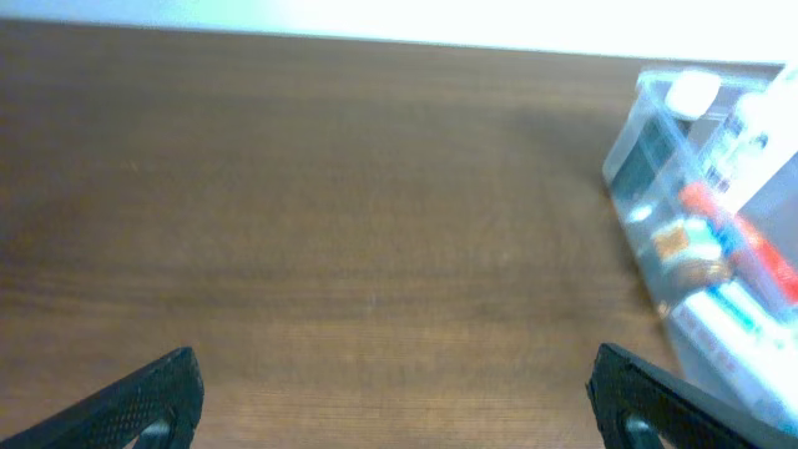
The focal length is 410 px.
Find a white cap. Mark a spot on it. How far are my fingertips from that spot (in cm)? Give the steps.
Where the fingertips would meet: at (396, 369), depth ≈ 9.5 cm
White cap: at (691, 95), depth ≈ 31.0 cm
Forward = object depth − fingertip depth = 31.0 − 9.5 = 21.5 cm
Right of the fingertips ≈ 22.6 cm
Down from the fingertips ≈ -13.4 cm
Total distance = √(forward² + right² + down²) = √(21.5² + 22.6² + (-13.4)²) = 33.9 cm
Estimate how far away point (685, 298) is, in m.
0.29
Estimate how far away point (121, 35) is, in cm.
51.6
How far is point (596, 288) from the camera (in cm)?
32.2
